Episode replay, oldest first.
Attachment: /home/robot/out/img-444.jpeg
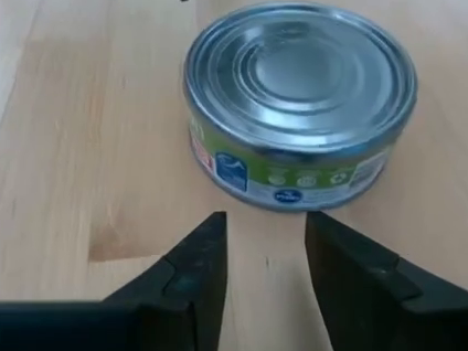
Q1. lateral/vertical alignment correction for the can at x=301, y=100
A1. 1cm right; 4cm up

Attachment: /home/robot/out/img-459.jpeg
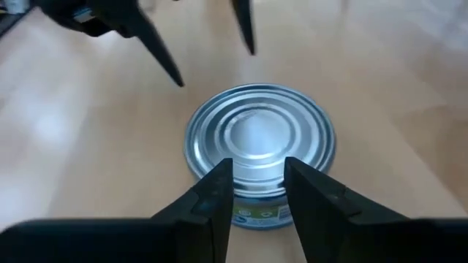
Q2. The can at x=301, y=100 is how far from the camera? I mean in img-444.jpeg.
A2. 12cm

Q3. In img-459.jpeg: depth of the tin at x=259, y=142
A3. 13cm

